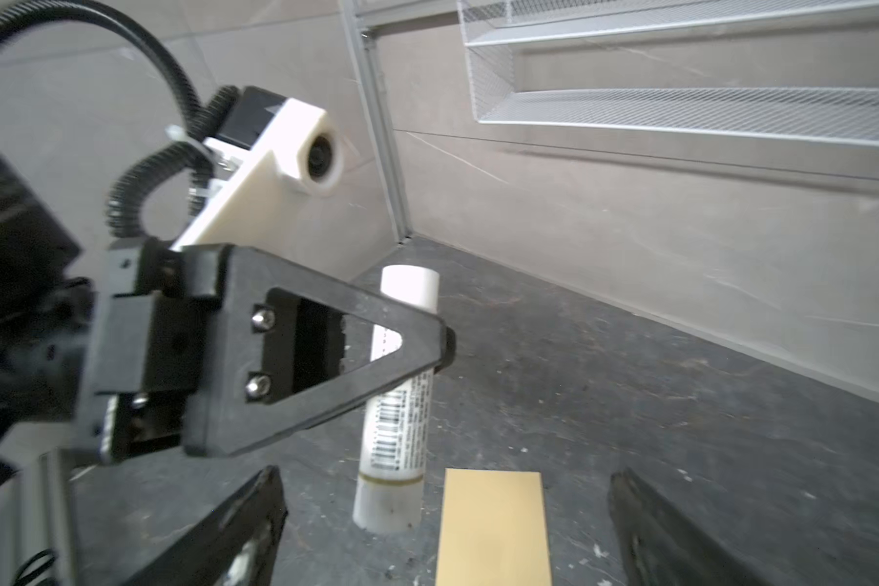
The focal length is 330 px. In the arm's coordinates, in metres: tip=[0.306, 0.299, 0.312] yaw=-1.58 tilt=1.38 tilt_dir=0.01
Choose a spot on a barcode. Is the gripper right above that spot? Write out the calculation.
Barcode: at (392, 440)
Where the gripper would land: below the image
Gap right in the image ≈ -0.019 m
Gap up in the image ≈ 0.019 m
Image right, in the arm's axes = (cos(yaw), sin(yaw)) = (cos(-1.58), sin(-1.58)) = (-0.009, -1.000)
Image up, in the arm's axes = (-sin(yaw), cos(yaw)) = (1.000, -0.009)
Move = gap right × image right + gap up × image up = -0.019 × (-0.009, -1.000) + 0.019 × (1.000, -0.009) = (0.019, 0.019) m
New position = tip + move = (0.306, 0.299) + (0.019, 0.019) = (0.325, 0.318) m
Distance to move = √(0.019² + 0.019²) = 0.027 m
Lined up (within 0.02 m)? 0.027 ≥ 0.02, so no
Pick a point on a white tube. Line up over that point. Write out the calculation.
White tube: at (409, 289)
Where the gripper would land: below the image
Gap right in the image ≈ -0.012 m
Gap up in the image ≈ 0.058 m
Image right, in the arm's axes = (cos(yaw), sin(yaw)) = (cos(-1.58), sin(-1.58)) = (-0.009, -1.000)
Image up, in the arm's axes = (-sin(yaw), cos(yaw)) = (1.000, -0.009)
Move = gap right × image right + gap up × image up = -0.012 × (-0.009, -1.000) + 0.058 × (1.000, -0.009) = (0.058, 0.011) m
New position = tip + move = (0.306, 0.299) + (0.058, 0.011) = (0.364, 0.310) m
Distance to move = √(0.058² + 0.011²) = 0.059 m
Lined up before the move (within 0.02 m)? 0.059 ≥ 0.02, so no
